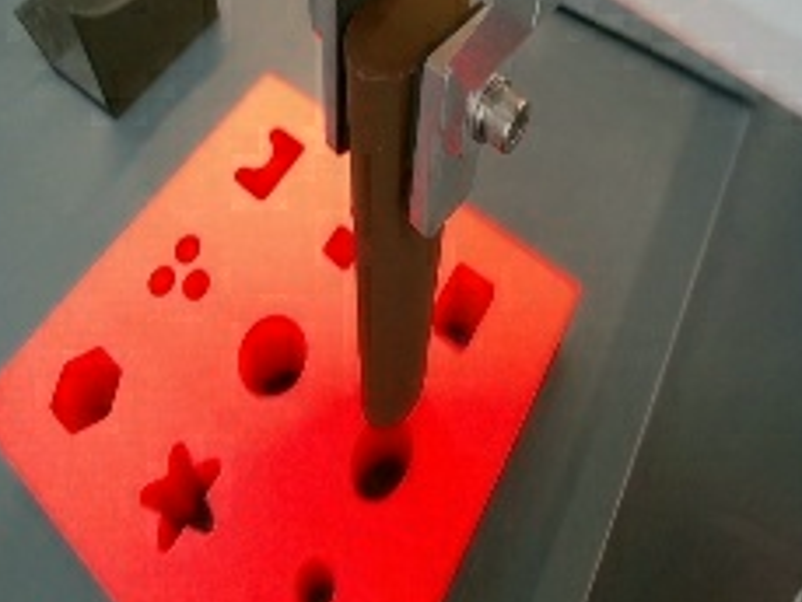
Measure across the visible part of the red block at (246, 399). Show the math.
Real size ≈ 22.9 cm
Opposite edges: (77, 285), (463, 546)
Apparent size = sqrt((463 - 77)^2 + (546 - 285)^2) = 466 px
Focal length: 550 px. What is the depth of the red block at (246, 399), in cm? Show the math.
Depth = focal length * real size / apparent size = 550 * 22.9 / 466 = 27.0 cm
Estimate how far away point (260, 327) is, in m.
0.29
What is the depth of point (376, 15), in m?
0.12
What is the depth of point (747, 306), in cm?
28.2
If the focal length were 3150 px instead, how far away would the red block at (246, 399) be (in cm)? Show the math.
Depth = focal length * real size / apparent size = 3150 * 22.9 / 466 = 154.8 cm
